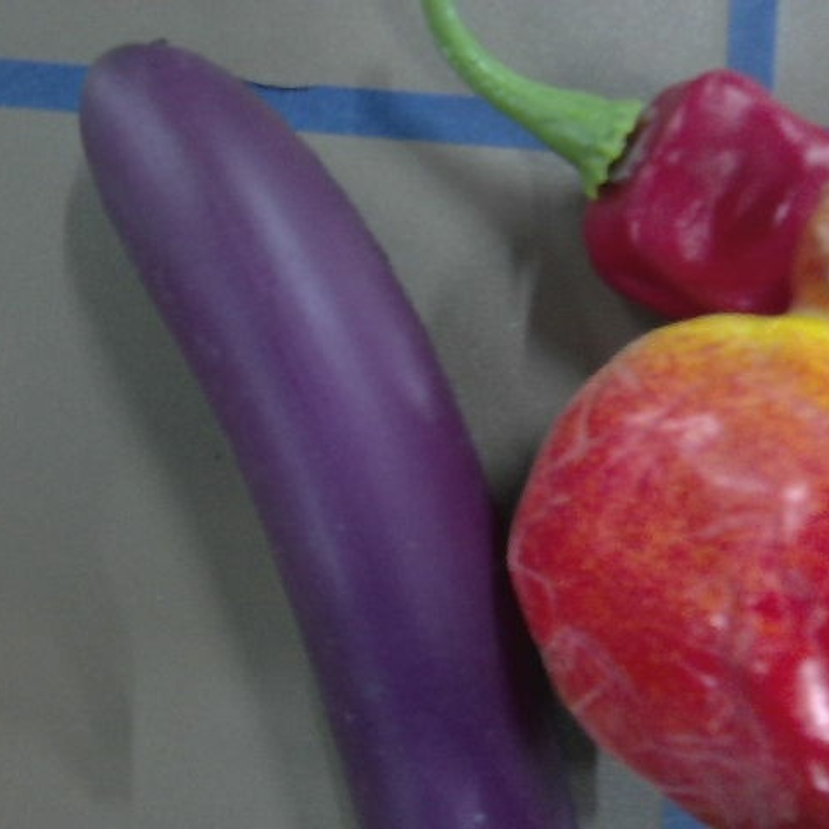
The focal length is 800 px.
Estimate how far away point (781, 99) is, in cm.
16.2
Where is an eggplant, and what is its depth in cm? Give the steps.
Position in the image: (280, 301)
Opposite edges: (245, 478), (451, 392)
Size in the image = sqrt((451 - 245)^2 + (478 - 392)^2) = 223 px
Actual size ≈ 3.9 cm
Distance = focal length * actual size / size in the image = 800 * 3.9 / 223 = 14.0 cm
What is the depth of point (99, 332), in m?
0.169
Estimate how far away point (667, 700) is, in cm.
10.0
